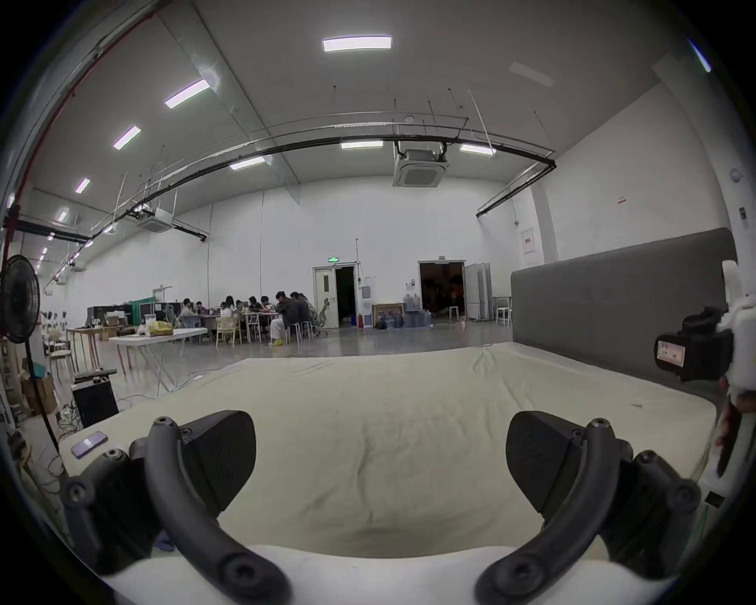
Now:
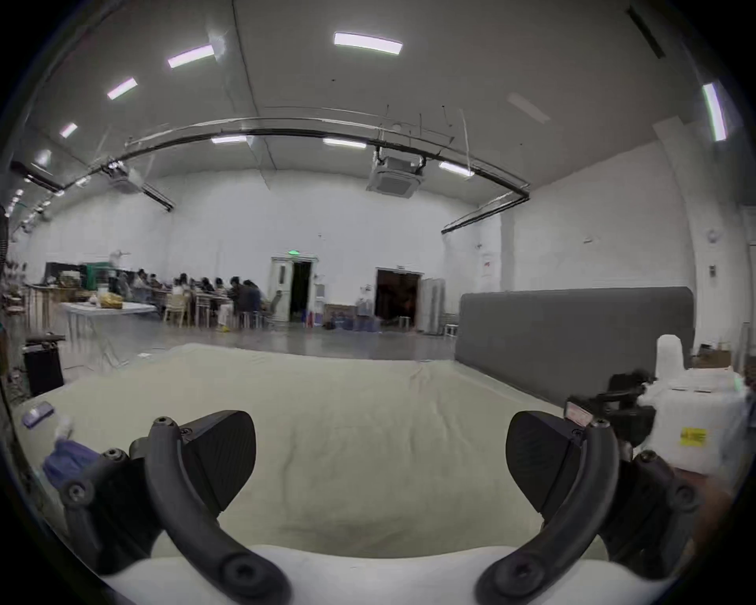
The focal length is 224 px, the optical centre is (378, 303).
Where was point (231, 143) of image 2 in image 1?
[250, 167]
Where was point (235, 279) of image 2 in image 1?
[281, 294]
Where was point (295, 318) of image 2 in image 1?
[346, 322]
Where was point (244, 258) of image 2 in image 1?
[284, 274]
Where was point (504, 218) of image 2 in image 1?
[535, 190]
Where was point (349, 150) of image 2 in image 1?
[368, 150]
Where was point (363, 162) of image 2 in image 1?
[384, 159]
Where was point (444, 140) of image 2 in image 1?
[459, 122]
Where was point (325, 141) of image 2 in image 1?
[342, 146]
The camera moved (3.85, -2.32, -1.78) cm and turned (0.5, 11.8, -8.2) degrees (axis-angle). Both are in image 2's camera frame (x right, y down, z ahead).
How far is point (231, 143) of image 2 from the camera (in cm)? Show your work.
Match in image 1: (250, 167)
Lens distortion: too large to triangulate
Depth: about 472.8 cm
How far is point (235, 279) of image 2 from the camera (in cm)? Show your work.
Match in image 1: (281, 294)
Lens distortion: too large to triangulate
Depth: about 438.1 cm
